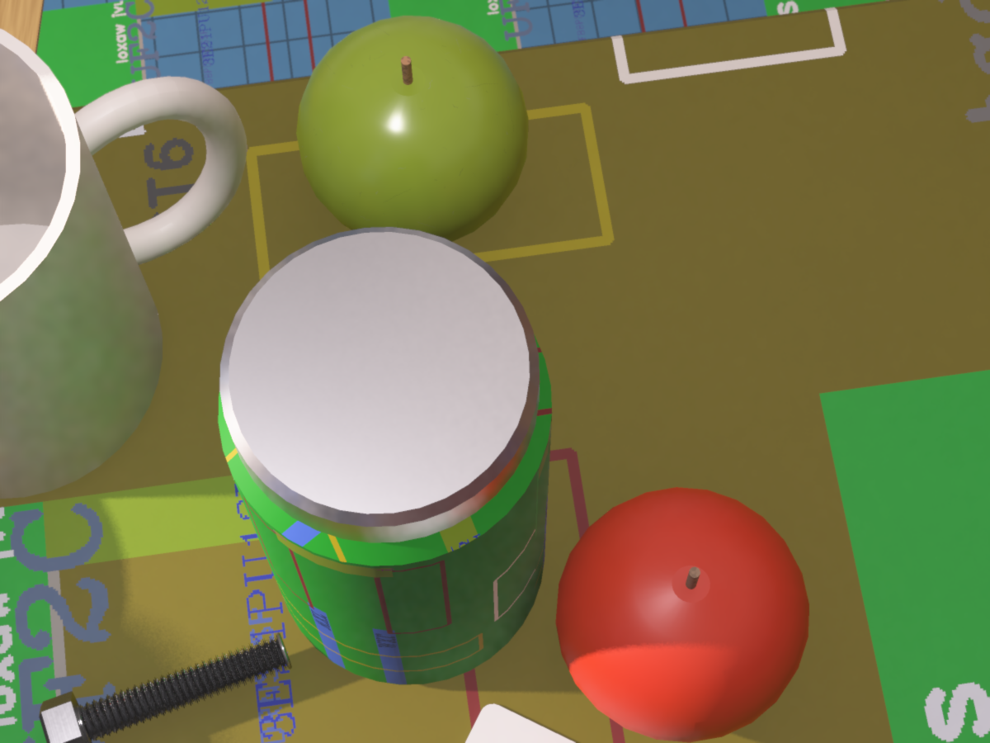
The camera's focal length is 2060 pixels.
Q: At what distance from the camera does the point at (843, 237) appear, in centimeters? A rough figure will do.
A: 56 cm
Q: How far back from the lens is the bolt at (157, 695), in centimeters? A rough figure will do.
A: 51 cm
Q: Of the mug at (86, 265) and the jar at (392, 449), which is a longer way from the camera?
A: the mug
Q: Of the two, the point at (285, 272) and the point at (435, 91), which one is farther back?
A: the point at (435, 91)
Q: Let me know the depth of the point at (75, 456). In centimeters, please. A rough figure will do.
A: 52 cm
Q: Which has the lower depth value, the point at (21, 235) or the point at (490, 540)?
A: the point at (490, 540)
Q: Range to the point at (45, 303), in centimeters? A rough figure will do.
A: 45 cm
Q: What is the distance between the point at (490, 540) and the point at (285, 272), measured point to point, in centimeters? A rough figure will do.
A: 7 cm
